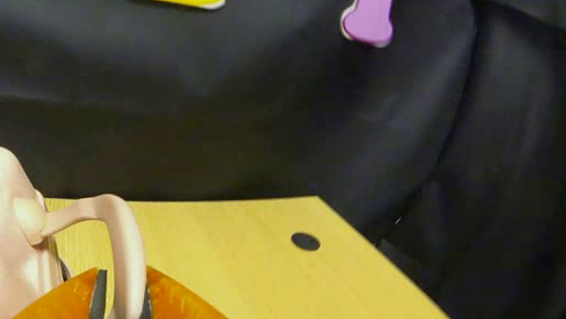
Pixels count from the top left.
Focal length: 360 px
The spot at (204, 67) or the spot at (361, 272), farther from camera?
=> the spot at (361, 272)
The spot at (253, 304) or the worktop at pixel (308, 285), farther from camera?
=> the worktop at pixel (308, 285)
The spot at (236, 306) or the spot at (417, 61), farther from camera?
=> the spot at (417, 61)
The spot at (157, 35) or the spot at (309, 151), farther from camera?
=> the spot at (309, 151)
Now find how far the spot at (204, 67) is from the worktop at pixel (308, 285).
=> ~36.2 cm
The spot at (253, 304) and the spot at (361, 272): distance?
=> ~21.0 cm
